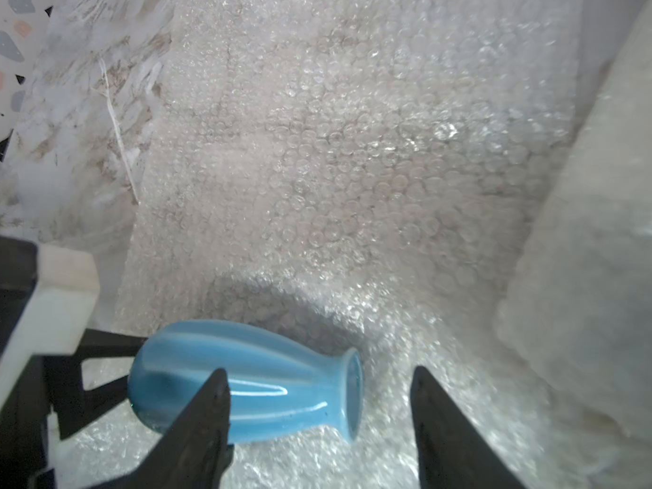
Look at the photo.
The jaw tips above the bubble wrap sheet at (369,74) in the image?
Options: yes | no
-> no
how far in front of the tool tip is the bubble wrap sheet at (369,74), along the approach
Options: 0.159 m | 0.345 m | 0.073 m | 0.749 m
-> 0.159 m
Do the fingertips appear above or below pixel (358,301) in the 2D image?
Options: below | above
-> below
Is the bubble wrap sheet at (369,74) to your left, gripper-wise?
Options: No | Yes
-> No
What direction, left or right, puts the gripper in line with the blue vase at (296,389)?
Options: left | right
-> left
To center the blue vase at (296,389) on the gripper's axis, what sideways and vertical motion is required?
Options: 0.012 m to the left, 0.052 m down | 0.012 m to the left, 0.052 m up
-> 0.012 m to the left, 0.052 m down
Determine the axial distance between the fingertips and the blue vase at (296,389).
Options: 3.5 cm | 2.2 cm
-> 3.5 cm
